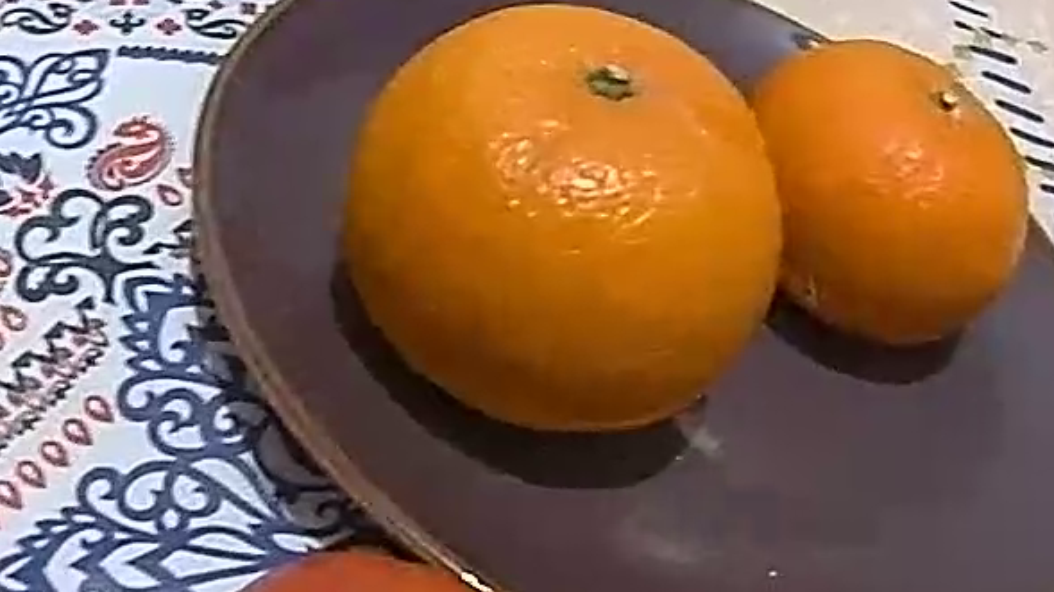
From the look of it, the orange at pixel <562, 229> is 14.2 cm from the camera.
The camera sees the brown plate at a depth of 18.1 cm.
A grasp on the orange at pixel <562, 229> requires a jaw opening of about 6.3 cm.
